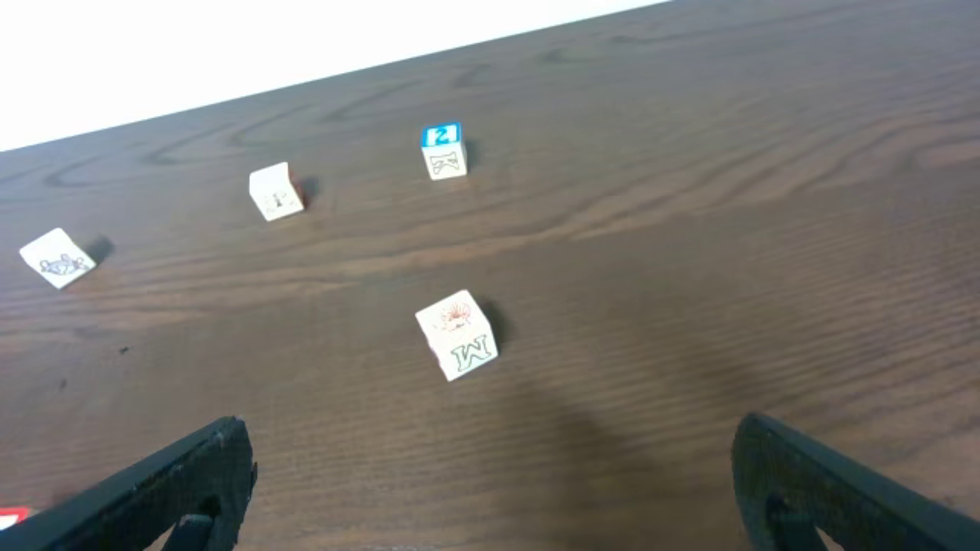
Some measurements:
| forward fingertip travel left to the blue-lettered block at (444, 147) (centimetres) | 30.4 |
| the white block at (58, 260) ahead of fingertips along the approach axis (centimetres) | 26.6 |
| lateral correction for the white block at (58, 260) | left |
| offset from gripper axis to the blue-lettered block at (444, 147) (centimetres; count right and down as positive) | -3.3, -0.3 |
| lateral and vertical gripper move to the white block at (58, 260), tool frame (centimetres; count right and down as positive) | -32.3, 7.4 |
